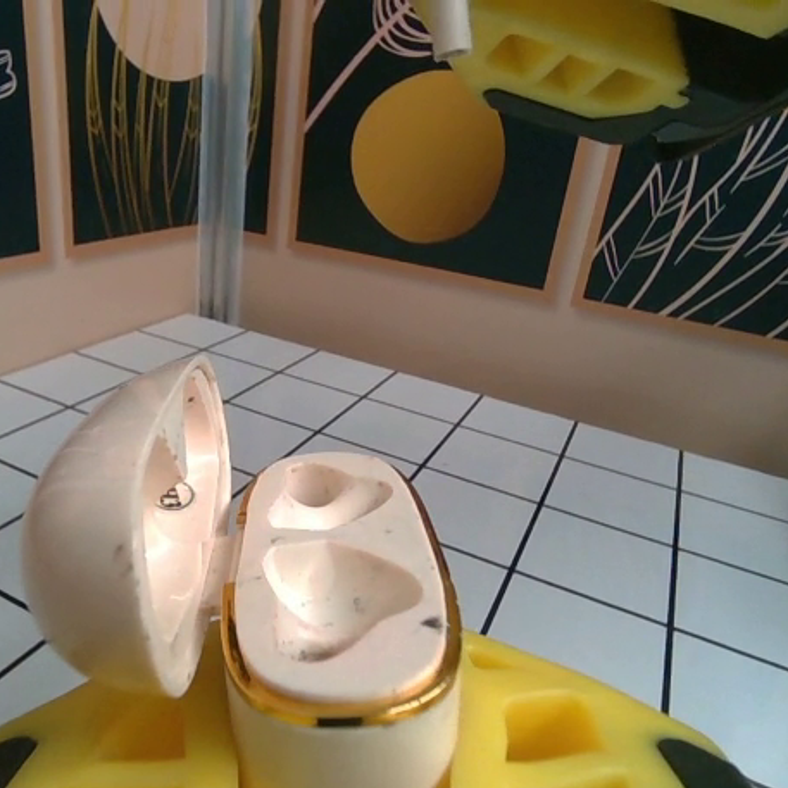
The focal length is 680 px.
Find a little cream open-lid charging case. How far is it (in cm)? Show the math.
Pixel: (328, 590)
Edge pixels: (76, 429), (451, 758)
Size in the image = sqrt((451 - 76)^2 + (758 - 429)^2) = 499 px
Physical size: about 4.8 cm
Distance = focal length * physical size / size in the image = 680 * 4.8 / 499 = 6.5 cm
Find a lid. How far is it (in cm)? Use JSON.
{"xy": [128, 507], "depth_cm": 6.1}
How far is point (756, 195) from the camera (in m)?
0.624
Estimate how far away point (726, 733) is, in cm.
34.9
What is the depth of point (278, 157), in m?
0.828
